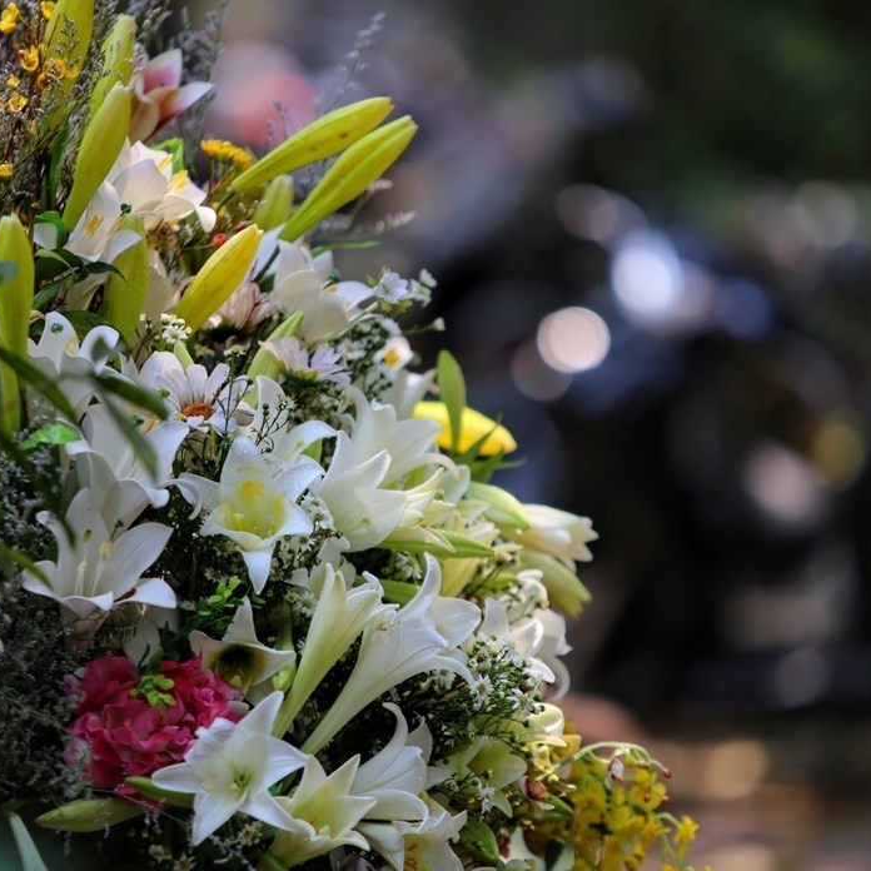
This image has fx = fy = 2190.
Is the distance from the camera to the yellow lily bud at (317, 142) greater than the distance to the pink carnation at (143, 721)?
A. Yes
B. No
A
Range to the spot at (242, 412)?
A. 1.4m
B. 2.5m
A
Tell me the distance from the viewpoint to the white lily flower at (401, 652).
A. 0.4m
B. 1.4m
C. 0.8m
B
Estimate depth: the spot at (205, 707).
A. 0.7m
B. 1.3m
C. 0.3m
B
